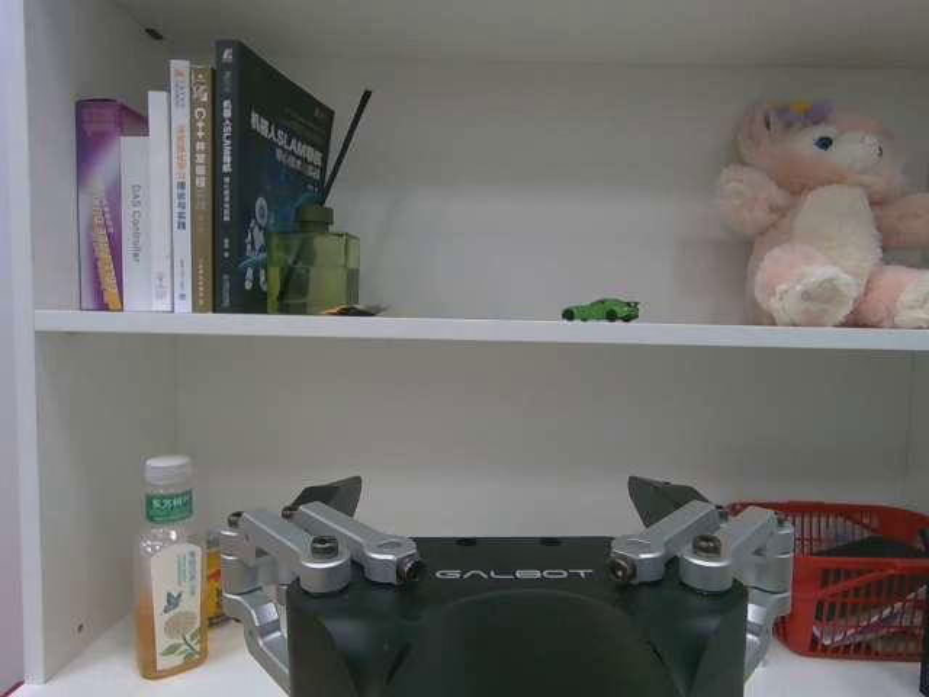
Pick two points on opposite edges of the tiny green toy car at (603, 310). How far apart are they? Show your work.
Real size ≈ 7.8 cm
Edge pixels: (563, 310), (637, 310)
Apparent size = 637 - 563 = 74 px
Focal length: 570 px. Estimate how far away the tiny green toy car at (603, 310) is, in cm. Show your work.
Depth = focal length × real size / apparent size = 570 × 7.8 / 74 = 60.1 cm
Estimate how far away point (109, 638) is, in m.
0.608
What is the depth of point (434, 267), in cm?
73.7
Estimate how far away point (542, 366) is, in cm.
74.4
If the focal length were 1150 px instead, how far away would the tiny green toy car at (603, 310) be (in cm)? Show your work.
Depth = focal length × real size / apparent size = 1150 × 7.8 / 74 = 121.2 cm
